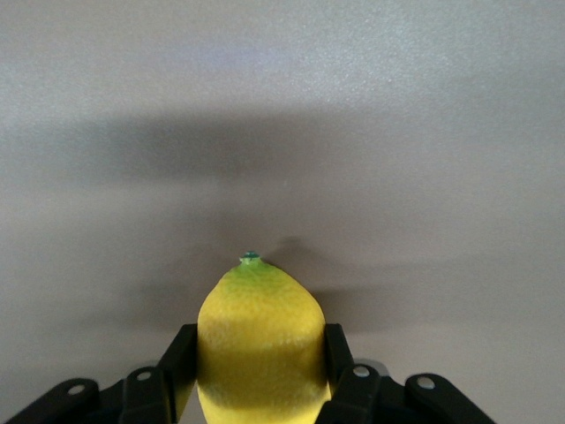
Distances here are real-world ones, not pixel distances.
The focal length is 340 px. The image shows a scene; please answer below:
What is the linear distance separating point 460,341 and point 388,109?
129 mm

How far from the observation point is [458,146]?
152 millimetres

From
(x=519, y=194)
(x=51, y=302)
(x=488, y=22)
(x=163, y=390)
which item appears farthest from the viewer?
(x=51, y=302)

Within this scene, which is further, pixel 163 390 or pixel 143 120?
pixel 143 120

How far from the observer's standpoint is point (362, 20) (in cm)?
13.9

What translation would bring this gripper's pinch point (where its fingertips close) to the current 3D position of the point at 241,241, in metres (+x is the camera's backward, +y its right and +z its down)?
(-0.006, -0.011, -0.046)

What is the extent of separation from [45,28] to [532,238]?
9.47 inches

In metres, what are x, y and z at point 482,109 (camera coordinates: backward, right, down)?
(-0.147, 0.086, -0.045)

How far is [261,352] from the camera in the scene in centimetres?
12.8

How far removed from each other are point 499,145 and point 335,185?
0.075m

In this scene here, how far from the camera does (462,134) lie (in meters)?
0.150

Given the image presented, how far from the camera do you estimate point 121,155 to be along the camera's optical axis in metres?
0.160

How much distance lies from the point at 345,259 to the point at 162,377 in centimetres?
9.7

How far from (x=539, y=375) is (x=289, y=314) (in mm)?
155

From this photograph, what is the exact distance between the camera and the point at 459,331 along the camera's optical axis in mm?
180

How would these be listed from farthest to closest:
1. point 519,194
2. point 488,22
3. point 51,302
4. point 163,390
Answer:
point 51,302, point 519,194, point 488,22, point 163,390

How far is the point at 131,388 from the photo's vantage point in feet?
0.347

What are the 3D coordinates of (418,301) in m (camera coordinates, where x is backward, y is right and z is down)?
(-0.176, 0.069, 0.046)

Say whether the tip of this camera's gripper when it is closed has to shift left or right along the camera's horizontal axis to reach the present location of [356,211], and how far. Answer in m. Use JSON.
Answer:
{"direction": "right", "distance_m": 0.045}

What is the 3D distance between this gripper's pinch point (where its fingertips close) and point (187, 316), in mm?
47

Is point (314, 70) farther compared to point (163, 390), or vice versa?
point (314, 70)

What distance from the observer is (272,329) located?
13.2 cm

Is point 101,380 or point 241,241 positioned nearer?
point 241,241

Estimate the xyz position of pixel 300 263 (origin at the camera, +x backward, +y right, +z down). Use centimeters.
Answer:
(-17.2, 0.8, 2.5)

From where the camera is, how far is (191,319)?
0.184m

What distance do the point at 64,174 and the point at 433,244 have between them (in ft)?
0.597

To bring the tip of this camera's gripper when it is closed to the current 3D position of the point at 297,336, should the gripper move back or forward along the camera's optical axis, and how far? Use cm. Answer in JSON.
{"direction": "back", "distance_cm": 3.0}
